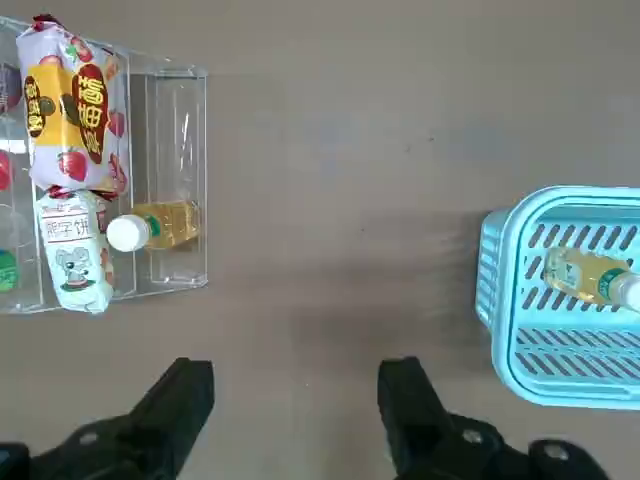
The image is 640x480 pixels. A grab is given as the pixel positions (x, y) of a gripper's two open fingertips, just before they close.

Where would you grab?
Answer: [[131, 197], [154, 261]]

